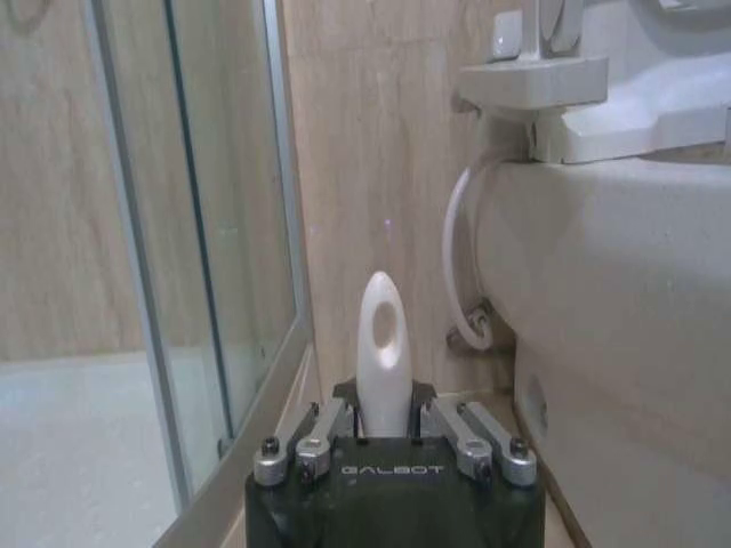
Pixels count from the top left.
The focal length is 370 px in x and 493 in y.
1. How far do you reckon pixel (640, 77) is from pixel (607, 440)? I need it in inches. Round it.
~13 inches
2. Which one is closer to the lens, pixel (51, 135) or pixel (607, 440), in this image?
That would be pixel (607, 440).
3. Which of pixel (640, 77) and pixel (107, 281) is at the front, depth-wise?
That's pixel (640, 77).
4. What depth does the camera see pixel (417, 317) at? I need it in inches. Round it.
The camera is 31 inches from pixel (417, 317).
